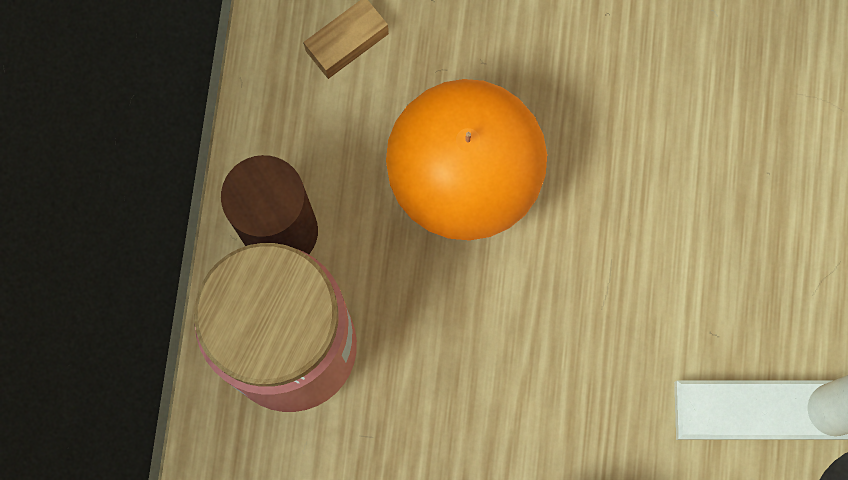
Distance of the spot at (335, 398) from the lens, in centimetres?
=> 75.1 centimeters
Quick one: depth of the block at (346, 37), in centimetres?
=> 77.6 centimeters
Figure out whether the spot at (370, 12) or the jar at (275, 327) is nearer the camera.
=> the jar at (275, 327)
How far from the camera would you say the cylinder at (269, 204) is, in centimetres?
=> 68.9 centimeters
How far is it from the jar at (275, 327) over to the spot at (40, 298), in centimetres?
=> 50.2 centimeters
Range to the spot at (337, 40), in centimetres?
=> 77.5 centimeters
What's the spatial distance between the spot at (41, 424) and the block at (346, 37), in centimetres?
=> 50.6 centimeters
